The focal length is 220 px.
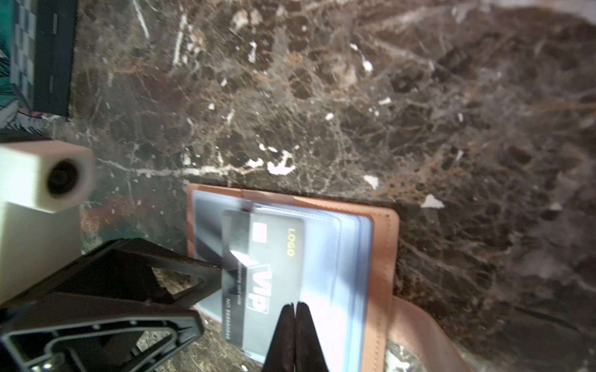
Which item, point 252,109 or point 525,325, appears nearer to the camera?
point 525,325

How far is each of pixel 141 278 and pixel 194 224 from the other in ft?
0.16

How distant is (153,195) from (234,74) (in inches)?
5.75

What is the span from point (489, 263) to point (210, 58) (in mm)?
208

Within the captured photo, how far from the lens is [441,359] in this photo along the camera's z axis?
96 millimetres

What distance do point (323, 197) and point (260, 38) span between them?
0.351 ft

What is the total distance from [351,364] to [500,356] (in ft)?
0.21

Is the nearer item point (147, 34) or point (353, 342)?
point (353, 342)

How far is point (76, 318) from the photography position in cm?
9.9

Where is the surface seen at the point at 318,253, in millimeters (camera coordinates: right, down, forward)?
(11, 35, 119)

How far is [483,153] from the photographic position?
0.09 meters

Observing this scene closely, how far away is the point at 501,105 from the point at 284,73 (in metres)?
0.11

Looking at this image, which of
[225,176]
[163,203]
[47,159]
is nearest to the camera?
[47,159]

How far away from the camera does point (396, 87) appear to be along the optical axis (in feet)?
0.35

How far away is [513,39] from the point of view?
3.39 inches

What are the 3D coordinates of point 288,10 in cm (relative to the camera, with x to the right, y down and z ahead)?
(-0.6, -10.0, 13.3)

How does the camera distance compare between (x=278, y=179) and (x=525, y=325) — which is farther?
(x=278, y=179)

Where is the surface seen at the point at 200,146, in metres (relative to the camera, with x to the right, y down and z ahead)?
(-0.081, -0.030, 0.178)

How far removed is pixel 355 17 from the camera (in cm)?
11.4

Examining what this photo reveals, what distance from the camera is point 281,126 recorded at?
0.454ft

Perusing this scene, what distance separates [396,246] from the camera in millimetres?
104

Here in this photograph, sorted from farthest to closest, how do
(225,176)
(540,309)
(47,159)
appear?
1. (225,176)
2. (47,159)
3. (540,309)

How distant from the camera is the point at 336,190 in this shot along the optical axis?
12.2cm
